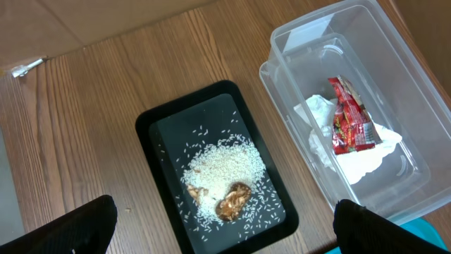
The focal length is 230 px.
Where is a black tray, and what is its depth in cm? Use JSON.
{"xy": [208, 108], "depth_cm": 42.3}
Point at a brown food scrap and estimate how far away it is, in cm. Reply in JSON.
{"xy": [230, 205], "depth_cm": 38.1}
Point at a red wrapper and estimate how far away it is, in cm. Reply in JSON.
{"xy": [354, 134], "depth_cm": 35.9}
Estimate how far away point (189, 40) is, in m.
0.452
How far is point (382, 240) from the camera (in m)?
0.068
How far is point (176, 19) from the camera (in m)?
0.462
